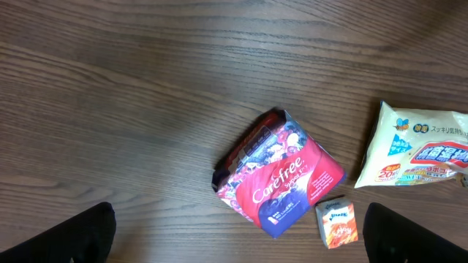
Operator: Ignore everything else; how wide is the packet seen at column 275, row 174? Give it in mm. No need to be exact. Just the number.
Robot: 126
